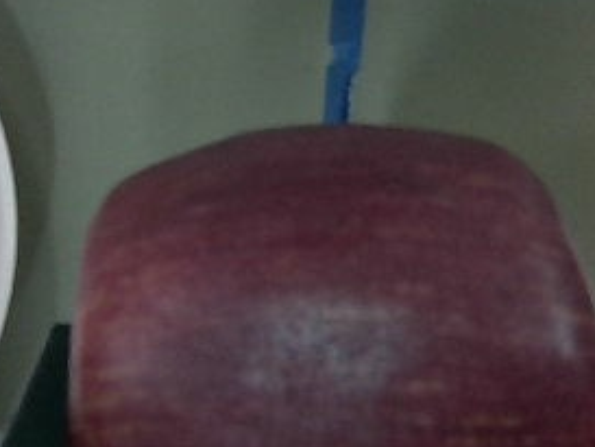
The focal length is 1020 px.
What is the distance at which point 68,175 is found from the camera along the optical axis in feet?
0.889

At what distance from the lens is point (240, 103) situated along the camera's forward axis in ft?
0.908

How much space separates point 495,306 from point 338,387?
0.022m

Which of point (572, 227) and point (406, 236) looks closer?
point (406, 236)

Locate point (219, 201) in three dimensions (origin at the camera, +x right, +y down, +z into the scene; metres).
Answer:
(-0.012, -0.003, 0.151)

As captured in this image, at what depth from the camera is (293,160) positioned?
0.520 ft

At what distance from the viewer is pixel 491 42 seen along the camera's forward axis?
29.1cm

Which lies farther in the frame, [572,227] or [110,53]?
[572,227]

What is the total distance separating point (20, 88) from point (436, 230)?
155 mm

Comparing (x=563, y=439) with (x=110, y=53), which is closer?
(x=563, y=439)

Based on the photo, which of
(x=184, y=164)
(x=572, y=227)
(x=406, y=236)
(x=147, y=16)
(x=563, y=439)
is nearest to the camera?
(x=563, y=439)

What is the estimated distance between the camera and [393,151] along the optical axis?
16.2cm

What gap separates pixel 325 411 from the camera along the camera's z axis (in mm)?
120

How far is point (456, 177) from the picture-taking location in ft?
0.500

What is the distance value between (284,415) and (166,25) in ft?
0.546

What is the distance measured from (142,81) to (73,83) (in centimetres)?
1.8

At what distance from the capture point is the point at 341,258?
0.138 metres

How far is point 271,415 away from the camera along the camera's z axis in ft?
0.392

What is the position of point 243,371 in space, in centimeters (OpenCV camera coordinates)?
(-0.6, 1.7, 12.1)

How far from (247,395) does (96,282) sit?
1.46 inches

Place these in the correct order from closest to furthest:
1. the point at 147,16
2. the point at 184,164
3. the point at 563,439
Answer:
the point at 563,439, the point at 184,164, the point at 147,16

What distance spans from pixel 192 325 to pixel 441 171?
4.7cm

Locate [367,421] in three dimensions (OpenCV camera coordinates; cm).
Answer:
(0.8, 2.3, 12.0)
